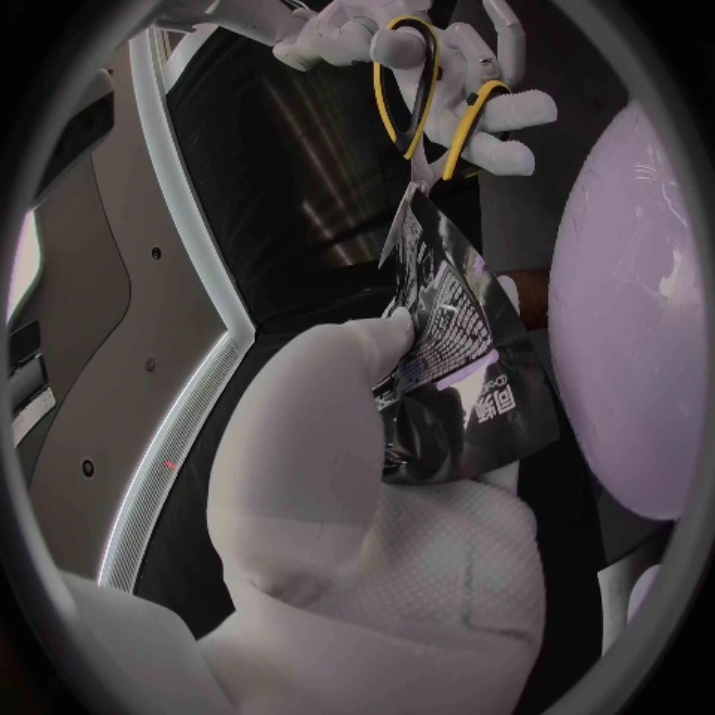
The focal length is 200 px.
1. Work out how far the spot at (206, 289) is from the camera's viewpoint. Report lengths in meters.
Close to 1.140 m.
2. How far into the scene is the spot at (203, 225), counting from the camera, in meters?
1.042 m from the camera.
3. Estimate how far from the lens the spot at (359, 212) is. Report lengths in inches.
The depth is 42.4 in.
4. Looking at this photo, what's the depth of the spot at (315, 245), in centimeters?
I'd estimate 120.6 cm.
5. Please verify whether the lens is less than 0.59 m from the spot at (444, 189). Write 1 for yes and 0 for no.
0
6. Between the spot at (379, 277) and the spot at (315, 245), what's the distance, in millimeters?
Somewhere around 451 mm.
